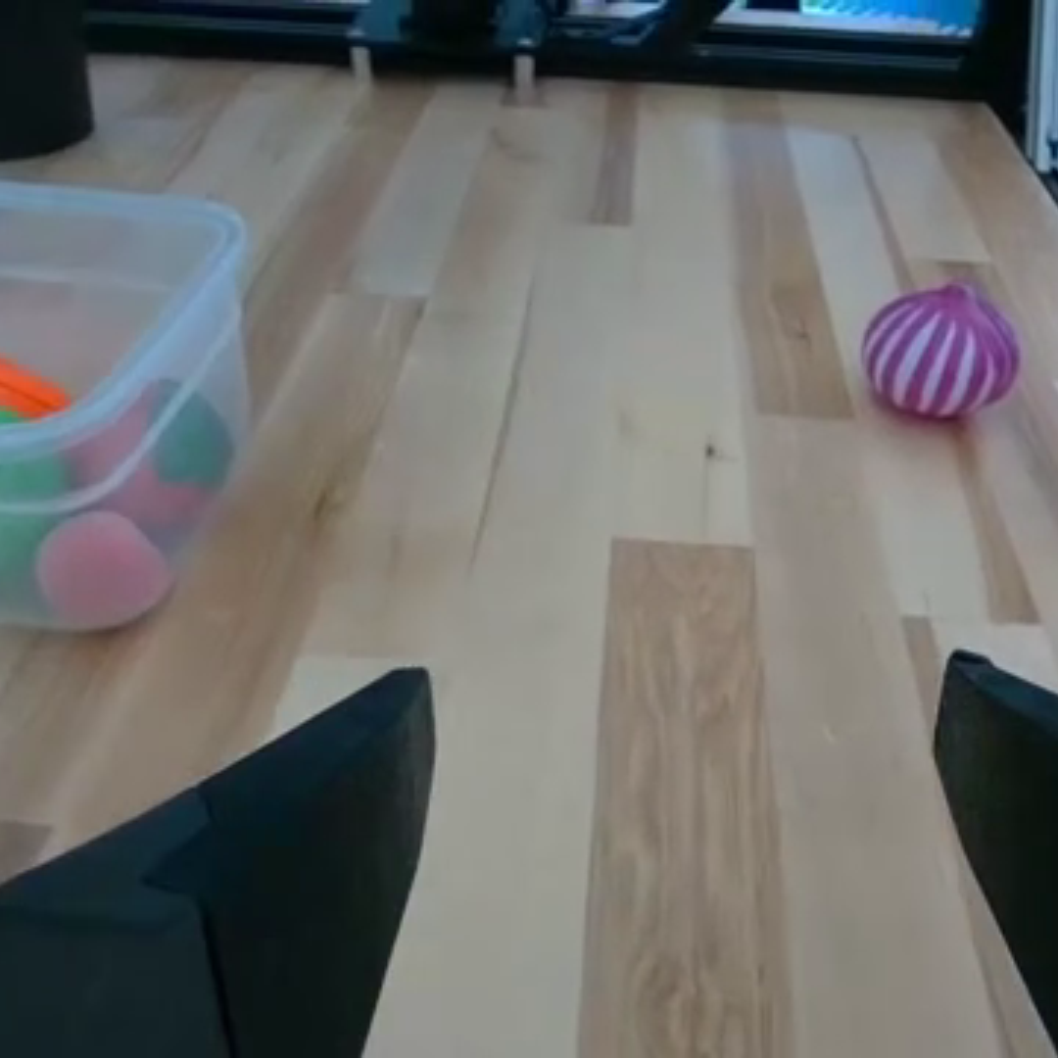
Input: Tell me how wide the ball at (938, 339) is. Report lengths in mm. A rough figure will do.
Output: Approximately 54 mm.
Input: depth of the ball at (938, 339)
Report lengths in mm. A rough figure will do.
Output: Approximately 344 mm.
